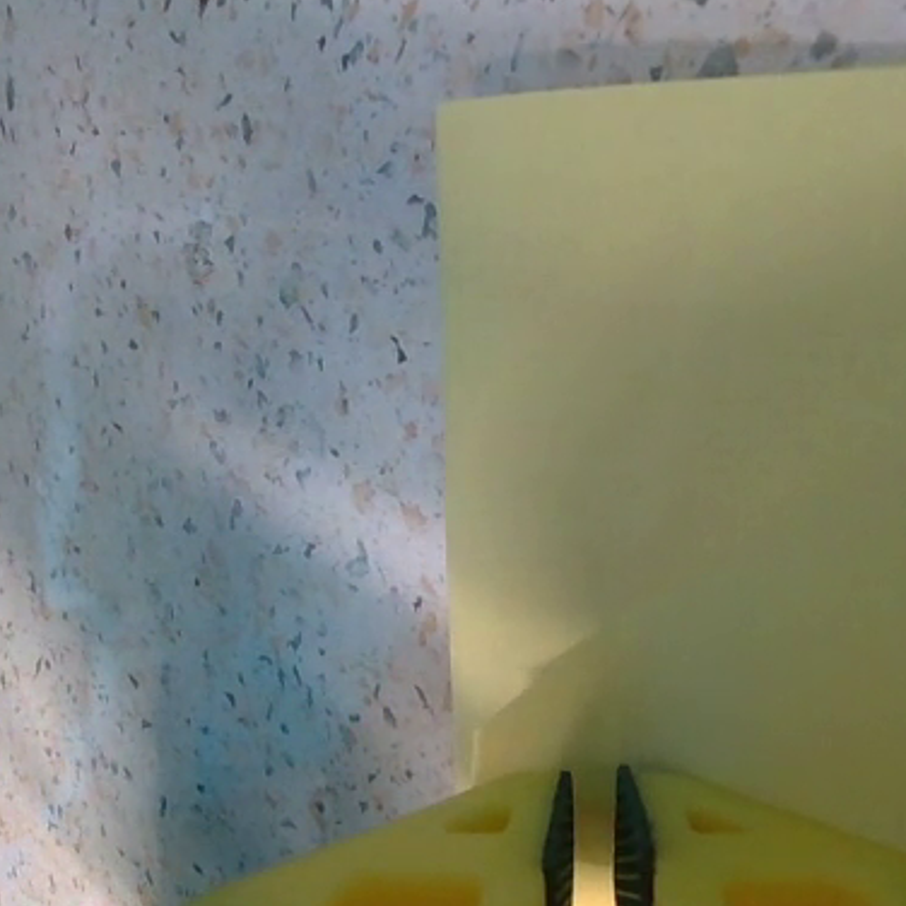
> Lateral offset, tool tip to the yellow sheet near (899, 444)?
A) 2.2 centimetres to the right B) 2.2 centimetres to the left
A
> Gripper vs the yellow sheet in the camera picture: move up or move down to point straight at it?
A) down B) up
B
